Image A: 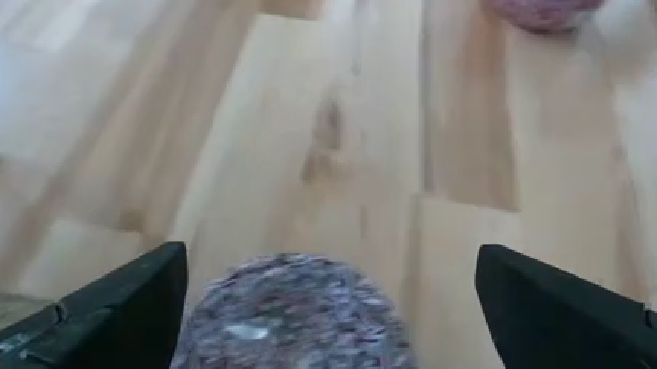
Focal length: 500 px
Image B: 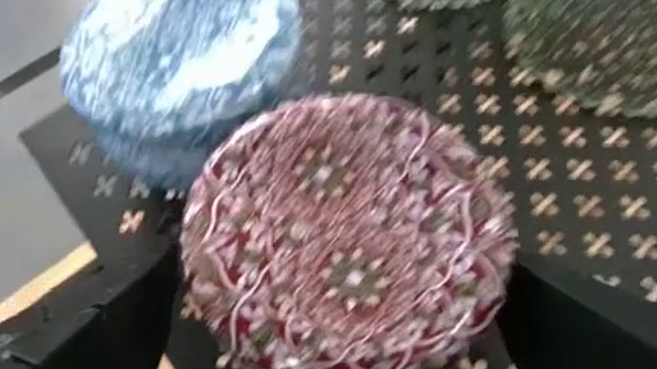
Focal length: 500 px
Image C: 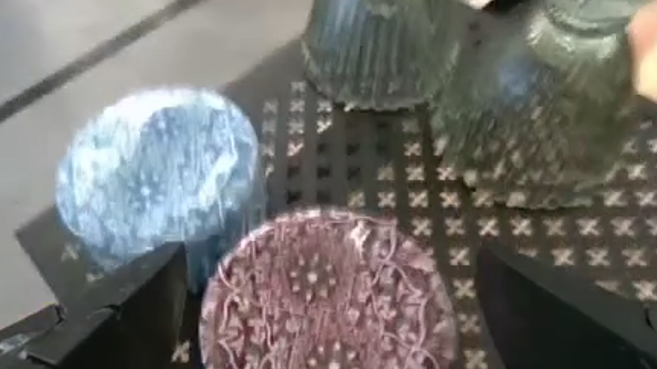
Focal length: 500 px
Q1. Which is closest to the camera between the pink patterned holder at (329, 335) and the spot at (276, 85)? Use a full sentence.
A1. Of the two, the pink patterned holder at (329, 335) and the spot at (276, 85), the one nearest the camera is the pink patterned holder at (329, 335).

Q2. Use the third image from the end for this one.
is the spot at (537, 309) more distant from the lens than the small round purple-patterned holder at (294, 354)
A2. no

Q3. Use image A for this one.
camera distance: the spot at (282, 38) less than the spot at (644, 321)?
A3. no

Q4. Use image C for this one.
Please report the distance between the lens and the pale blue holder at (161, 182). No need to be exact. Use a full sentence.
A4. The z-distance from the camera to the pale blue holder at (161, 182) is 13 cm.

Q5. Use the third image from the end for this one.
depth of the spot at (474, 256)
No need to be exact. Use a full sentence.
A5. Relative to the camera, the spot at (474, 256) sits at a depth of 17 cm.

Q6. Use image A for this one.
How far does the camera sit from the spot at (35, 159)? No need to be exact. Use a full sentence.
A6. From the lens, the spot at (35, 159) is about 18 cm away.

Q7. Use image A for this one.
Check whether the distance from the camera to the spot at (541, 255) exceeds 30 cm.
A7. no

